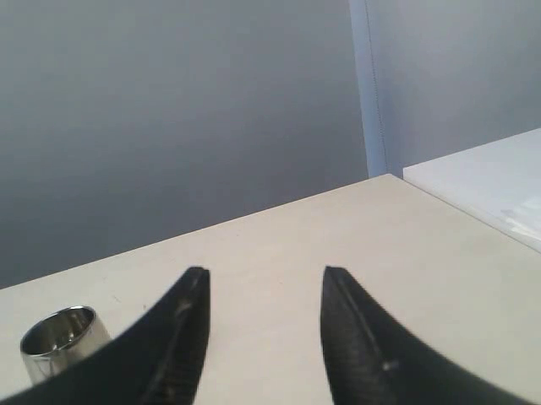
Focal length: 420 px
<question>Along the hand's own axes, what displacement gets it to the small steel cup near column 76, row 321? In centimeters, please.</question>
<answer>It's 18.6 cm to the left, 19.7 cm down and 24.1 cm forward in the gripper's frame.</answer>
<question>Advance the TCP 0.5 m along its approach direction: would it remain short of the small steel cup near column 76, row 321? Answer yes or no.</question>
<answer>No</answer>
